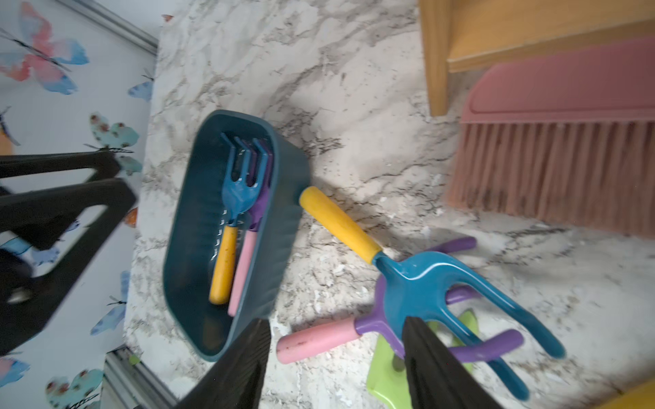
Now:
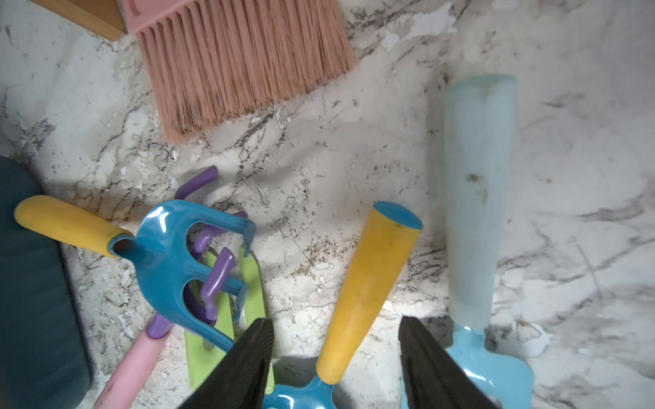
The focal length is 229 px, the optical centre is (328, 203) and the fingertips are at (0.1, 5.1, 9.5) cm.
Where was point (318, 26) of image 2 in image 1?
out of view
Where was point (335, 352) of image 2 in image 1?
out of view
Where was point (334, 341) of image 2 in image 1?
out of view
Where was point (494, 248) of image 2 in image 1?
out of view
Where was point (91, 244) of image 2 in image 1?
[359, 248]
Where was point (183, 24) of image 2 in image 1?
[517, 135]
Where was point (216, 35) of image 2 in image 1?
[548, 158]
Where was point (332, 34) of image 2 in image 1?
out of view
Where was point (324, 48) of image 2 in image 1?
out of view
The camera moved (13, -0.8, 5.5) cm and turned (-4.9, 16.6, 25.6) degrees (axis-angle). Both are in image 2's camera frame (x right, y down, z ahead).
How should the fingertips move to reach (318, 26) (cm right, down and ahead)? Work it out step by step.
Match in image 1: out of view, so can't triangulate
Depth ≈ 11.2 cm
Right of the camera ≈ -0.5 cm
Down from the camera ≈ -8.1 cm
Offset = (right, down, depth) - fingertips = (-0.5, -8.1, 11.2) - (0.1, 5.1, 9.5) = (-0.6, -13.2, 1.7) cm
Between the fingers? no
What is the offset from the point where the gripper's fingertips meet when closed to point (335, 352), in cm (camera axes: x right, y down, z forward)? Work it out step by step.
Match in image 1: out of view, so can't triangulate
Depth ≈ 12.7 cm
Right of the camera ≈ 0.3 cm
Down from the camera ≈ 7.7 cm
Offset = (right, down, depth) - fingertips = (0.3, 7.7, 12.7) - (0.1, 5.1, 9.5) = (0.2, 2.6, 3.2) cm
Between the fingers? no
